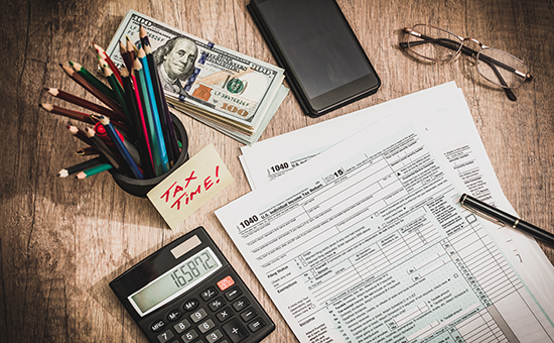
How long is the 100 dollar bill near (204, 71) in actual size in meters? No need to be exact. 0.17 m
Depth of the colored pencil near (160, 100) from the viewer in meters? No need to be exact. 0.34 m
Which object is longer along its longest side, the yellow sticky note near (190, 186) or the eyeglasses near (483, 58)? The eyeglasses
